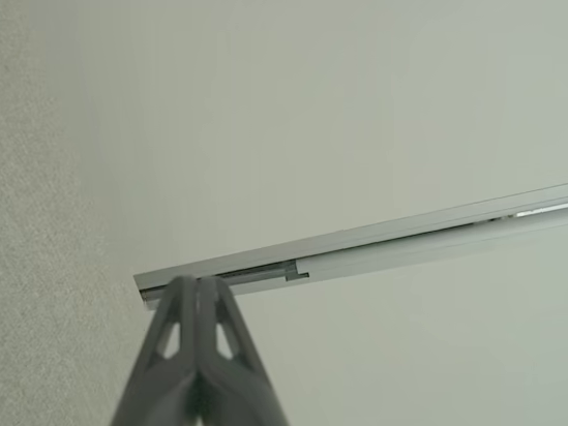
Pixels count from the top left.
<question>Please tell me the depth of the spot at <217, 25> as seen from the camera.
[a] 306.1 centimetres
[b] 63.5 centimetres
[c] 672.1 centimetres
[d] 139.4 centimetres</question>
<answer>[b] 63.5 centimetres</answer>
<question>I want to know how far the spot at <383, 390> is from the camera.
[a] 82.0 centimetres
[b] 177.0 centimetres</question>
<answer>[a] 82.0 centimetres</answer>
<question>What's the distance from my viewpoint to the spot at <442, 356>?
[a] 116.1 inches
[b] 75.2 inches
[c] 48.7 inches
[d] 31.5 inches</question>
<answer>[d] 31.5 inches</answer>
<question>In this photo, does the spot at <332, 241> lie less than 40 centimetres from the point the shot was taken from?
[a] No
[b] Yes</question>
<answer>[a] No</answer>
